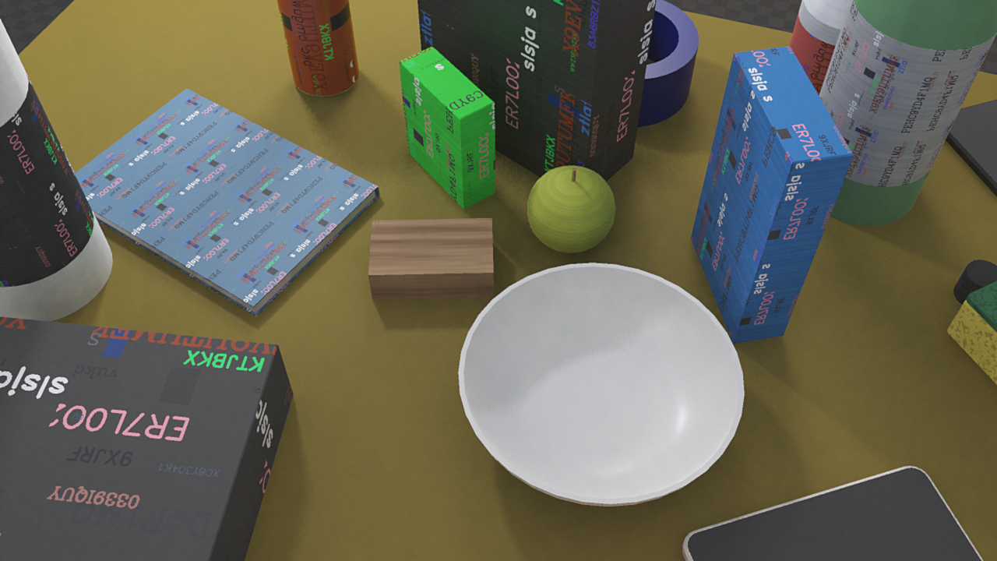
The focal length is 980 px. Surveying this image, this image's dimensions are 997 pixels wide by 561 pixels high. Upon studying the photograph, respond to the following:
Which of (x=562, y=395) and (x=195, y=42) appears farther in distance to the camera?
(x=195, y=42)

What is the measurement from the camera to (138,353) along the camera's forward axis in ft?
1.846

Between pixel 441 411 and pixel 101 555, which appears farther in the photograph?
pixel 441 411

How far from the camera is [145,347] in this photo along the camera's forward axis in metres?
0.565

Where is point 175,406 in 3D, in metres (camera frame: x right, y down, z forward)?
(-0.178, 0.069, 0.541)

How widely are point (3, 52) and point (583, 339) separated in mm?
373

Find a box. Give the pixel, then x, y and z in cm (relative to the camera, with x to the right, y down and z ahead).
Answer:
(766, 192), at (14.9, -4.9, 54.4)

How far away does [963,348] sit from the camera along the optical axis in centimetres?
62.9

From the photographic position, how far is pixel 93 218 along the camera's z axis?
0.649 metres

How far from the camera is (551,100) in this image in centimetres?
66.3

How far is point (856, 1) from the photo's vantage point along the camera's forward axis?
602mm

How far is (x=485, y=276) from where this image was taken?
2.100 feet

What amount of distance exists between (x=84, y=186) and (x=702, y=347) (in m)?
0.450

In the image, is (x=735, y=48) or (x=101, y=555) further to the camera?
(x=735, y=48)

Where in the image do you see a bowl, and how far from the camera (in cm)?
[600,384], 61.0 cm

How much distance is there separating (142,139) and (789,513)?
0.526 meters

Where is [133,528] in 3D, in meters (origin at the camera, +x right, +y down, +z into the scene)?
(-0.185, 0.126, 0.496)

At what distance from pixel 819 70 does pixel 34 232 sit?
54.3 centimetres

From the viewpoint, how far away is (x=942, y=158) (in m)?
0.740
